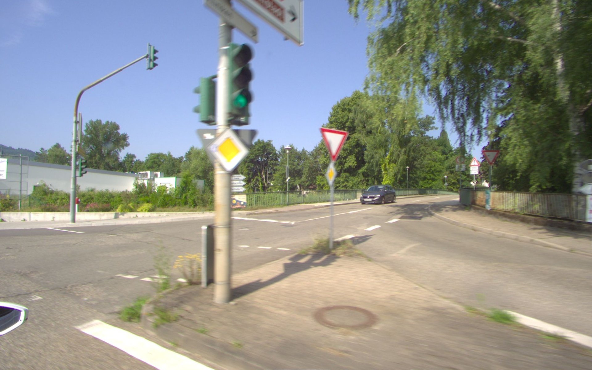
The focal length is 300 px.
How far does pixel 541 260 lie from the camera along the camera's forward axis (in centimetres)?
645

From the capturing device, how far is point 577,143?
30.9 feet

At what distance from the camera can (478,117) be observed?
14.0 metres

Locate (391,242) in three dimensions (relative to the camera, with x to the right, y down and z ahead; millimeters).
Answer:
(2683, 1401, 8531)

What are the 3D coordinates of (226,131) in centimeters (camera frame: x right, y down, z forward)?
(-89, -73, 386)

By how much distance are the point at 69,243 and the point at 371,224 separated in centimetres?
1067

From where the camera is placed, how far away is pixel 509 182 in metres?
22.9

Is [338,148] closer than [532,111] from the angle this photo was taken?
Yes

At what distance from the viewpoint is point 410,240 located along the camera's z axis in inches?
355

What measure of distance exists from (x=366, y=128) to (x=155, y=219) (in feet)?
115

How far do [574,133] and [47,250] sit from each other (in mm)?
16594

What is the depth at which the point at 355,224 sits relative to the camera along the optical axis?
1247 centimetres

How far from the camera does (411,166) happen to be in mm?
51187

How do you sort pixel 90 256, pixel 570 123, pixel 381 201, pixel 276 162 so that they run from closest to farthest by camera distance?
pixel 90 256
pixel 570 123
pixel 381 201
pixel 276 162

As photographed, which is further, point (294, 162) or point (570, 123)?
point (294, 162)

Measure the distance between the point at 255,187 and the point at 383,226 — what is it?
54998 millimetres

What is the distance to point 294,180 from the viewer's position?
6109 cm

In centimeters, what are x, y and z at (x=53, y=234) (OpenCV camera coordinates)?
(-922, 158, 1148)

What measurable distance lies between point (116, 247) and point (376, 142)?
1524 inches

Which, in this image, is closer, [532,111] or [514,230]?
[514,230]

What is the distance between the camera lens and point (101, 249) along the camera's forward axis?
8.40 metres

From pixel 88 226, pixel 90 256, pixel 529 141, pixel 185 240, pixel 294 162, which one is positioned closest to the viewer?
pixel 90 256

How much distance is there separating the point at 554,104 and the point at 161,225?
16.2 metres
